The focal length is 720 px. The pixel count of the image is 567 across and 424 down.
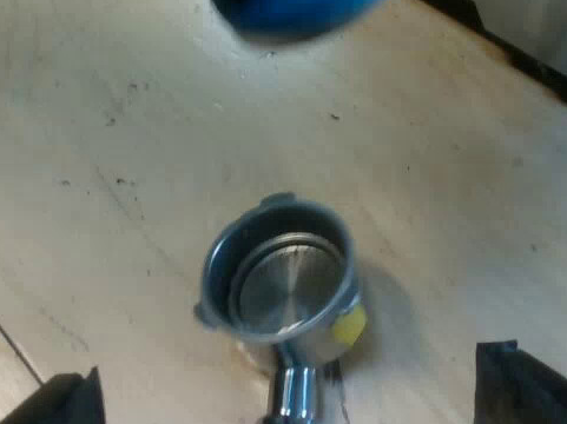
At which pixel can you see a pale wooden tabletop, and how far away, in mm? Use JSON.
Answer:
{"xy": [37, 158], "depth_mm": 349}

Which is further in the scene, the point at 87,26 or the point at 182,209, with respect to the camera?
the point at 87,26

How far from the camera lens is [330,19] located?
6.59 inches

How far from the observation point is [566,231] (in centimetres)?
29.9

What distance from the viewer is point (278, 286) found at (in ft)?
0.935

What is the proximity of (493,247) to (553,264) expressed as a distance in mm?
24

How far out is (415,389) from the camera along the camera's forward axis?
0.270 m

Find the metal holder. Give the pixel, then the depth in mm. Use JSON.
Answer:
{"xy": [289, 286], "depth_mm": 285}

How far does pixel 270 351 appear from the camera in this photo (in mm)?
254

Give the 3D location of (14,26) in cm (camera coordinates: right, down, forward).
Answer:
(-14.7, -10.1, 40.0)

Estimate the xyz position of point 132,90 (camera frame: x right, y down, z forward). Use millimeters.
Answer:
(-76, -61, 366)

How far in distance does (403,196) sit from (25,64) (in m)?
0.212

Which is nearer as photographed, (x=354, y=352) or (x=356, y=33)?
(x=354, y=352)

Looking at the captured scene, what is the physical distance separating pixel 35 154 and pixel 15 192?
2.2 cm

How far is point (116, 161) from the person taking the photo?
13.49 inches

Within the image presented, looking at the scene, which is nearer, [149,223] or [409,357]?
[409,357]

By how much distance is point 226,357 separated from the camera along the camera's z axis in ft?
0.933

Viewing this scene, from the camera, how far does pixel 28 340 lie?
0.976 ft

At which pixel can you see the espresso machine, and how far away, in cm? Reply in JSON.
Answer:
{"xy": [554, 10], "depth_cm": 30.5}

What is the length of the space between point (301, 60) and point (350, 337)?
0.161 meters
